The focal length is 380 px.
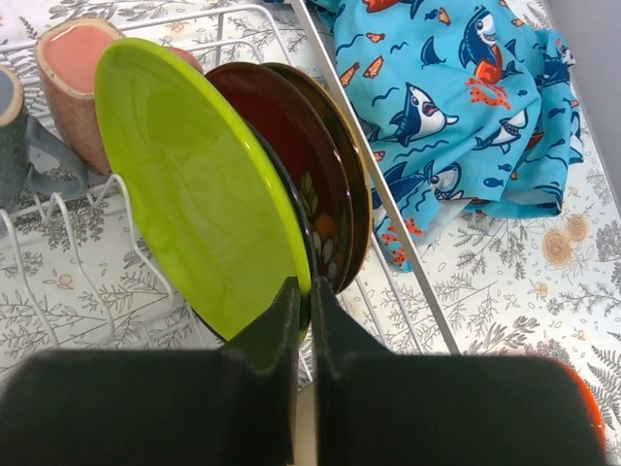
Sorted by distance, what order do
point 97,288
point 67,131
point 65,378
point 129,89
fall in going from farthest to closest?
point 97,288 → point 67,131 → point 129,89 → point 65,378

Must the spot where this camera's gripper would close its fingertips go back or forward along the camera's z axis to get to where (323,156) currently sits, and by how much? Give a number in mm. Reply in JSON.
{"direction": "forward", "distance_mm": 35}

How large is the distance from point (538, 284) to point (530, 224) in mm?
64

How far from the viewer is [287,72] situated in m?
0.196

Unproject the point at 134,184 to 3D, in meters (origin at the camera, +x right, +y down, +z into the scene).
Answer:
(-0.099, -0.029, 0.212)

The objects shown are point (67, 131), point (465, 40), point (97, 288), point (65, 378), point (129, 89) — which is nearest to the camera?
point (65, 378)

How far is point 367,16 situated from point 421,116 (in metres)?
0.090

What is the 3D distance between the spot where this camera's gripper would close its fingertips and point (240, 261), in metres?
0.054

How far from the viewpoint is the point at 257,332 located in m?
0.092

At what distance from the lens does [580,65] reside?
486 mm

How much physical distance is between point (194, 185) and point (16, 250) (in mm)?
161

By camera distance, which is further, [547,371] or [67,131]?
[67,131]

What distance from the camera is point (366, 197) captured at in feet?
0.622

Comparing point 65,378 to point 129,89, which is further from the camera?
point 129,89

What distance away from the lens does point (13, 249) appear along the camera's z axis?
25.9 centimetres

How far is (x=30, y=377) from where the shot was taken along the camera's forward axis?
0.111 feet

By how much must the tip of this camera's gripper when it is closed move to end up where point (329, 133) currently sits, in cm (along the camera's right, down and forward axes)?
(1.0, -6.9, 3.5)

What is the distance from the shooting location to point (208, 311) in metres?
0.219

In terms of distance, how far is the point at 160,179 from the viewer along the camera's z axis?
20.2 centimetres

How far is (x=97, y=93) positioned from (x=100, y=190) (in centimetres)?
12.1

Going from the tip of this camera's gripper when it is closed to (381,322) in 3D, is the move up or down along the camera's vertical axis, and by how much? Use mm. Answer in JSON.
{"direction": "down", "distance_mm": 56}

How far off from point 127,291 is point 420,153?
0.873ft

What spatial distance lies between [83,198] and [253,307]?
174 mm

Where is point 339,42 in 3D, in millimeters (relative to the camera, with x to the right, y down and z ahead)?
(23, -157, 305)

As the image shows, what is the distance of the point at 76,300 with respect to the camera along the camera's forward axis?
266 mm

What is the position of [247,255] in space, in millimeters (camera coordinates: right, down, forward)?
(-30, 9, 184)

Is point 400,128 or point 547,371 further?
point 400,128
